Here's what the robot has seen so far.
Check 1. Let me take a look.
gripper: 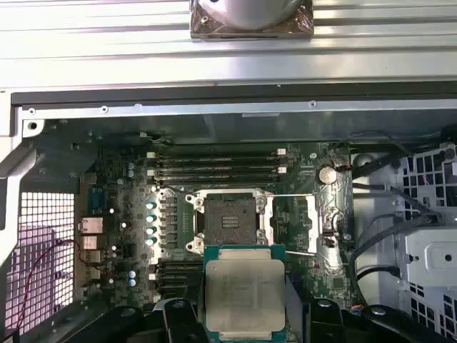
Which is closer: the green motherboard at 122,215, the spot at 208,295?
The spot at 208,295

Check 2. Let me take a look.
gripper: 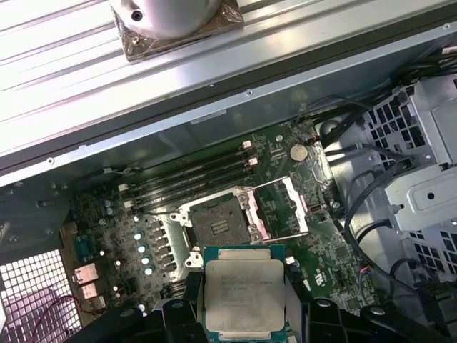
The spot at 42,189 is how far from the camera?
Around 0.249 m

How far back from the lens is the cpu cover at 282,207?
Around 0.326 m

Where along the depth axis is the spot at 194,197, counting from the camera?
Around 0.328 m

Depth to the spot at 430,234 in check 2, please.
Around 0.290 m

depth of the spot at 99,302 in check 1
Around 0.315 m

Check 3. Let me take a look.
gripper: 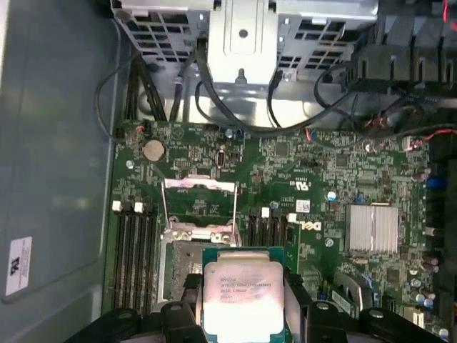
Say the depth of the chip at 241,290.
Around 0.149 m

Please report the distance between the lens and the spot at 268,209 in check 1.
Around 0.321 m

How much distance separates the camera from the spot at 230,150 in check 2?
Around 0.328 m

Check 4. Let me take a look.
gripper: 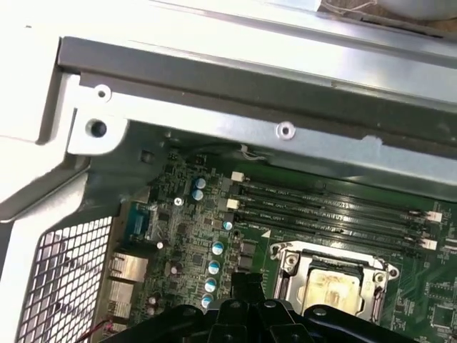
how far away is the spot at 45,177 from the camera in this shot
Around 0.080 m

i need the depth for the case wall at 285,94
Around 0.073 m

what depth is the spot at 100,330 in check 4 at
Around 0.200 m

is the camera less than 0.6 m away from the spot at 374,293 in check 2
Yes

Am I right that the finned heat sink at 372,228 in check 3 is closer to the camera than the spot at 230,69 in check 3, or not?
No

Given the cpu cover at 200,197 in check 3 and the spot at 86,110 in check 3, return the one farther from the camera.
The cpu cover at 200,197 in check 3

